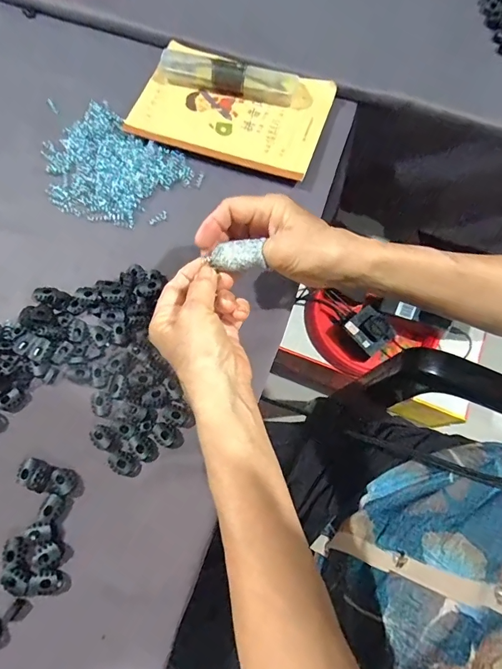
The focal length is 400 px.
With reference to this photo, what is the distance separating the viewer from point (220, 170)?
44.0 cm

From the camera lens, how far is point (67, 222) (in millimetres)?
416

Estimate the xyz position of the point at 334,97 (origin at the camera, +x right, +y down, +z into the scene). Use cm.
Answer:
(9.7, -27.8, 46.7)

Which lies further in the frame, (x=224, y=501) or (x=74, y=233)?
(x=74, y=233)

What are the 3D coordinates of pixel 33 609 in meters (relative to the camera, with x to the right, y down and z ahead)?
(-0.168, 0.212, 0.307)

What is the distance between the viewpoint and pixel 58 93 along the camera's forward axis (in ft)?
1.555

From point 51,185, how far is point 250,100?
0.800 feet

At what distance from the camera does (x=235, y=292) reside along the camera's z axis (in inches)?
15.28

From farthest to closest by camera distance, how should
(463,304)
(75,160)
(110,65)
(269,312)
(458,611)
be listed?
(110,65) → (75,160) → (269,312) → (463,304) → (458,611)

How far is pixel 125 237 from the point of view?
1.351 feet

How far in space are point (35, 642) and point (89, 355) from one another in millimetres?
223

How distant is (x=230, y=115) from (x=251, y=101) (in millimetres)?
31

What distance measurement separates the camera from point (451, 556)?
0.260 metres

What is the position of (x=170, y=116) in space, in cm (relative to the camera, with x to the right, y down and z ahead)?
(-9.2, -24.8, 45.2)

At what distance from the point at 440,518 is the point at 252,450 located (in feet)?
0.487

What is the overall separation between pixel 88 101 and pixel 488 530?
569 mm

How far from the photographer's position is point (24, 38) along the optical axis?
0.505m

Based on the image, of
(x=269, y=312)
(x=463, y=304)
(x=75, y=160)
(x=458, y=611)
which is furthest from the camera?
(x=75, y=160)

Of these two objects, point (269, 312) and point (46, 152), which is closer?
point (269, 312)

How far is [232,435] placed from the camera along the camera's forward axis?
0.255m

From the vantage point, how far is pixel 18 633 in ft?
0.987

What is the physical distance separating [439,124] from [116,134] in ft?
1.255

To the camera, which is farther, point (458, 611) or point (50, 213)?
point (50, 213)
